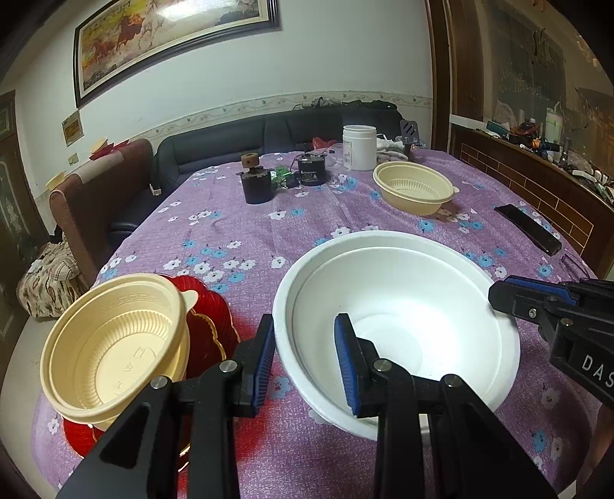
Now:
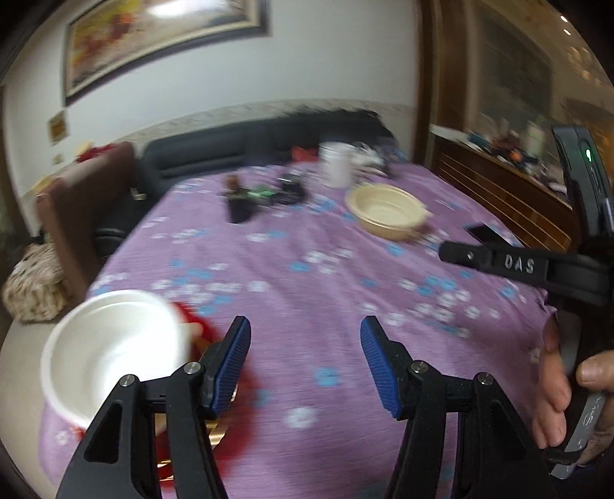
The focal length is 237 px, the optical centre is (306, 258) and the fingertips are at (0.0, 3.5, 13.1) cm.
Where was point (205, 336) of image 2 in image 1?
[214, 315]
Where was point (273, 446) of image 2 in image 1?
[290, 447]
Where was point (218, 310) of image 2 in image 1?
[232, 288]
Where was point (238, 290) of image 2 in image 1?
[256, 267]
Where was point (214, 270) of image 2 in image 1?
[229, 248]
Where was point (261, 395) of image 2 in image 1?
[281, 384]
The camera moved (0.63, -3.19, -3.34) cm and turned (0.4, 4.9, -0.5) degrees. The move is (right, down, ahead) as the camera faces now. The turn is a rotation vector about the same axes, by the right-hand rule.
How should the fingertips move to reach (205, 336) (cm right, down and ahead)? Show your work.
Match in image 1: (214, 315)
Lens distortion: too large to triangulate
Depth ≈ 20.5 cm
Right of the camera ≈ -9.8 cm
Down from the camera ≈ 7.5 cm
From the fingertips = (right, down, depth) − fingertips = (-9.8, 7.5, 20.5) − (0.0, 3.5, 13.1) = (-9.8, 4.0, 7.4) cm
Is that point where the fingertips would close? no
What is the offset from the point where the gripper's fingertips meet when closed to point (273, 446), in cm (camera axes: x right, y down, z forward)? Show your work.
Match in image 1: (290, 447)
Lens distortion: too large to triangulate
Depth ≈ 15.6 cm
Right of the camera ≈ -2.9 cm
Down from the camera ≈ 16.4 cm
From the fingertips = (right, down, depth) − fingertips = (-2.9, 16.4, 15.6) − (0.0, 3.5, 13.1) = (-2.9, 12.9, 2.5) cm
Is that point where the fingertips would close? no
